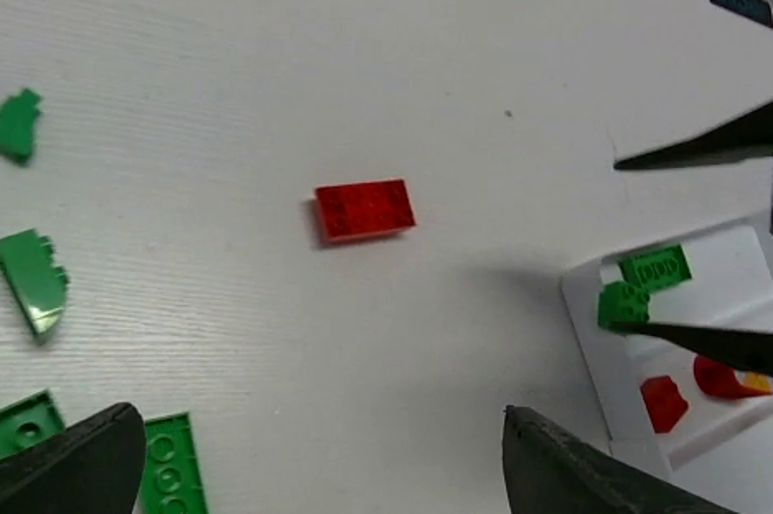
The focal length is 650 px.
How far must the arm move sideways so the gripper is aligned with the small green lego at pixel (17, 427)?
Options: right by 144 millimeters | left by 144 millimeters
-> left by 144 millimeters
Along the gripper's pointing direction, how far is the fingertip plane from the small green lego at pixel (17, 427)?
Options: 130 millimeters | 43 millimeters | 25 millimeters | 75 millimeters
-> 75 millimeters
gripper to the green brick at pixel (622, 300): go left or go right?
Options: right | left
-> right
